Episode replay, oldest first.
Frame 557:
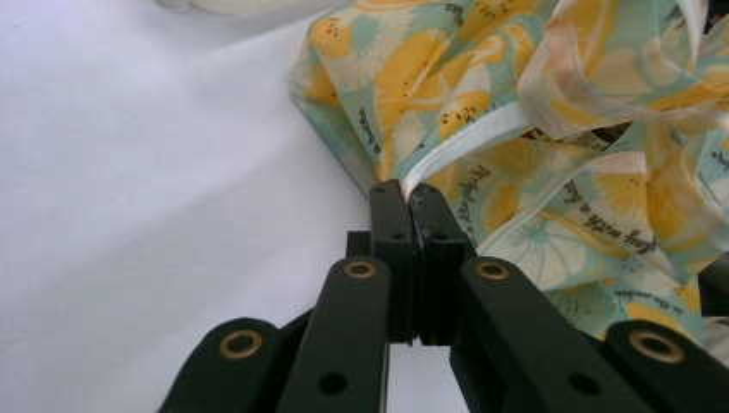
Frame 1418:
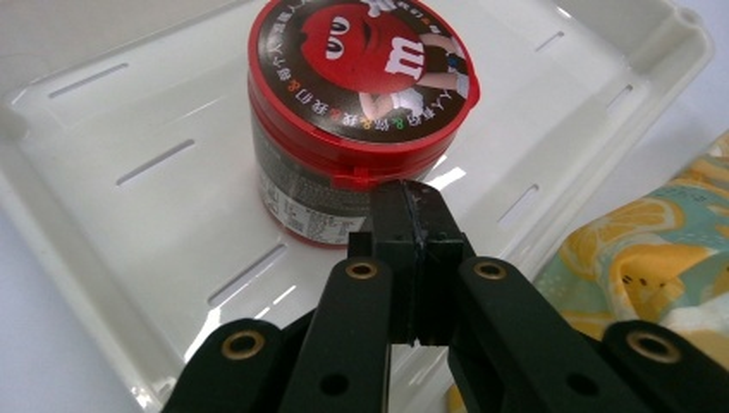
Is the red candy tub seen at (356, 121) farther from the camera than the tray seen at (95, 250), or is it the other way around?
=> The tray
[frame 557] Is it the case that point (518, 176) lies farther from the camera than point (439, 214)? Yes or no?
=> Yes
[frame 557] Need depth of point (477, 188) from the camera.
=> Approx. 157 millimetres
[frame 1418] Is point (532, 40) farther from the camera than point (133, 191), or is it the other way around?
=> Point (532, 40)
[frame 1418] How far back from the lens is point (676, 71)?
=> Approx. 216 millimetres
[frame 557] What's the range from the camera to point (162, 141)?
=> Approx. 140 millimetres
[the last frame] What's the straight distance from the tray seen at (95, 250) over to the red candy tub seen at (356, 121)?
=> Approx. 115 millimetres
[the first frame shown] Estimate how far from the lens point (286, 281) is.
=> Approx. 140 millimetres
